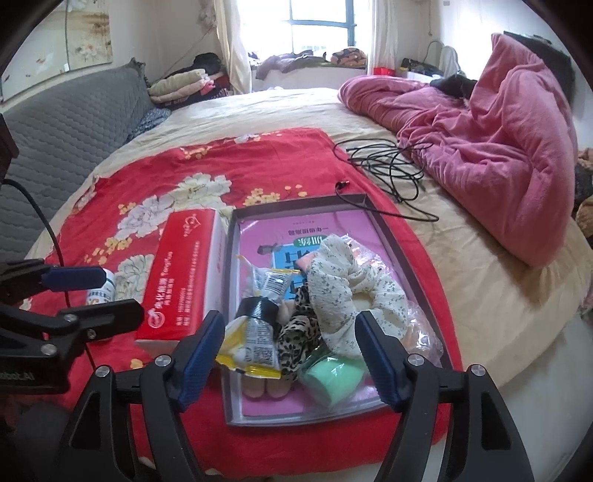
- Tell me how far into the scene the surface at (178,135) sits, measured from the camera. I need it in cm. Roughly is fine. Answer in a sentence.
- The camera sees the surface at (178,135) at a depth of 82 cm.
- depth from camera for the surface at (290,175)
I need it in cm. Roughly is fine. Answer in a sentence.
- Relative to the camera, the surface at (290,175) sits at a depth of 48 cm.
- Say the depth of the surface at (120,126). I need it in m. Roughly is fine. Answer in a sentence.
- From the lens, the surface at (120,126) is about 0.97 m away.
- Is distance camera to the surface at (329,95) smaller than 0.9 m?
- no
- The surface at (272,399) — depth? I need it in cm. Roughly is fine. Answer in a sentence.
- The surface at (272,399) sits 19 cm from the camera.
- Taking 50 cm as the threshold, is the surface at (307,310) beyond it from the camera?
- no
